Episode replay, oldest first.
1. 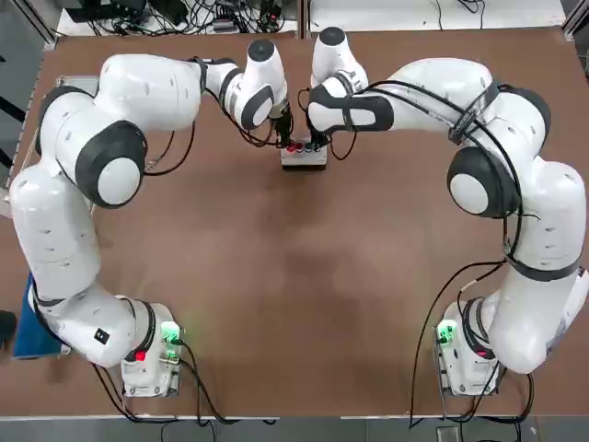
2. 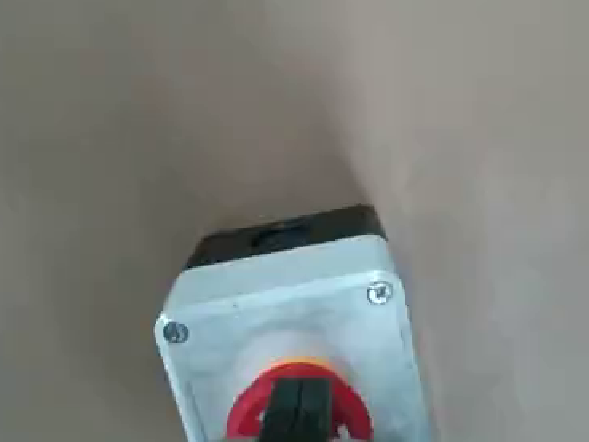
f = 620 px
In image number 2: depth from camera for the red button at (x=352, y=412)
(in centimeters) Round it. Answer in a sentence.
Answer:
The camera is separated from the red button at (x=352, y=412) by 16 centimeters.
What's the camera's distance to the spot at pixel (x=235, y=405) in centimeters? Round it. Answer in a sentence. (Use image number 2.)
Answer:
The range from the camera to the spot at pixel (x=235, y=405) is 16 centimeters.
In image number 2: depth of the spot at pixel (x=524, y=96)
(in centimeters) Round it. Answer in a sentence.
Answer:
The distance between the lens and the spot at pixel (x=524, y=96) is 21 centimeters.
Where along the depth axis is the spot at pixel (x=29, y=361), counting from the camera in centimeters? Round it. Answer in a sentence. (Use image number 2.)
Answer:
By my estimate, the spot at pixel (x=29, y=361) is 25 centimeters from the camera.
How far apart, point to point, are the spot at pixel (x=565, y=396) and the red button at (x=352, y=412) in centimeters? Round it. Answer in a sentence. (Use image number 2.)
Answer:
The direct distance between the spot at pixel (x=565, y=396) and the red button at (x=352, y=412) works out to 14 centimeters.
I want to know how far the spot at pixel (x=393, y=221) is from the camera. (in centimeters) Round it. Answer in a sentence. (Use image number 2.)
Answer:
By my estimate, the spot at pixel (x=393, y=221) is 23 centimeters from the camera.
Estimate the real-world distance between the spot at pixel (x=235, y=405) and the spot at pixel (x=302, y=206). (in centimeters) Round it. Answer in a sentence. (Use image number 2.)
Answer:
From the spot at pixel (x=235, y=405) to the spot at pixel (x=302, y=206) it is 9 centimeters.
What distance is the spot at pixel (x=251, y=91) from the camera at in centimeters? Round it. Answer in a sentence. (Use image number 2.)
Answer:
The camera depth at the spot at pixel (x=251, y=91) is 22 centimeters.
